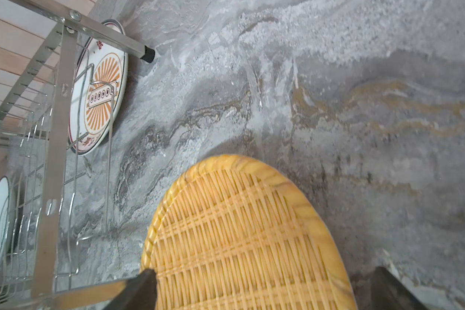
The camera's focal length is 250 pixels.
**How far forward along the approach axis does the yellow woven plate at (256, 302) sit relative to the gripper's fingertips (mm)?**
36mm.

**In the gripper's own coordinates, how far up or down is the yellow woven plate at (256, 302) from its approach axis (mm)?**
69mm down.

